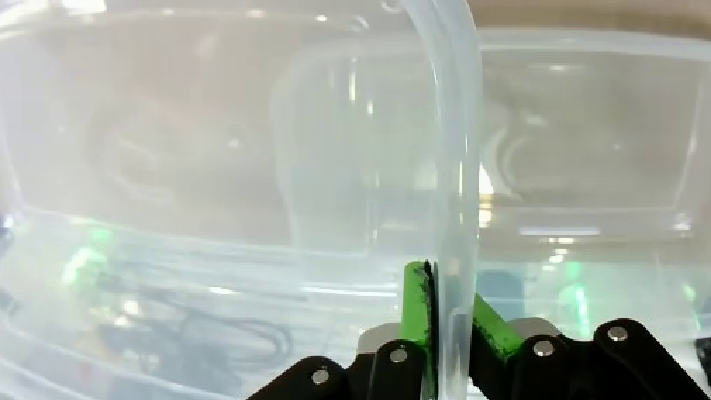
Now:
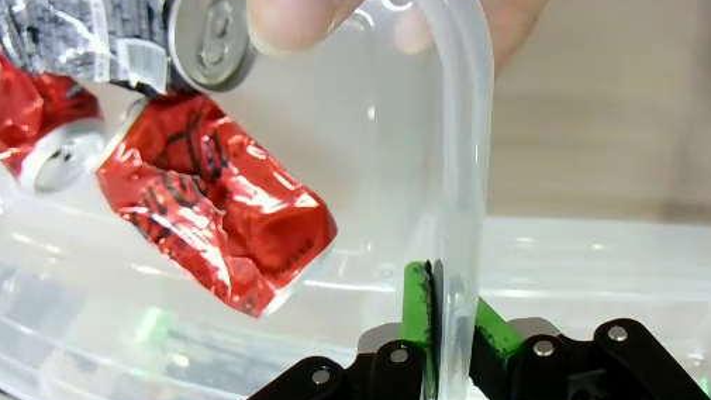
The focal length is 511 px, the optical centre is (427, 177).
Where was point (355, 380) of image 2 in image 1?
on the gripper
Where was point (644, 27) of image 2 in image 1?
out of view
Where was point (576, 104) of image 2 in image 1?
out of view
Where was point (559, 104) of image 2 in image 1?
out of view
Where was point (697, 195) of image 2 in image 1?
[653, 0]
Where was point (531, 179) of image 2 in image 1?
out of view
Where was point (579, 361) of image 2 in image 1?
on the gripper
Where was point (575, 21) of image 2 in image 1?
out of view
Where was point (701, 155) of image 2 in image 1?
out of view
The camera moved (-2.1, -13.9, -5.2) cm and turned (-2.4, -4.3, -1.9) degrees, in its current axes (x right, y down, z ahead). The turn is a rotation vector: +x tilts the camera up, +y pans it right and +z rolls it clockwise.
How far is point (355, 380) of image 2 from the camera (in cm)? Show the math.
In image 1: it moves with the camera, so can't triangulate
Estimated depth ~ 10.3 cm
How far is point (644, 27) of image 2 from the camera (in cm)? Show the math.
In image 1: out of view, so can't triangulate
Estimated depth ~ 28.6 cm
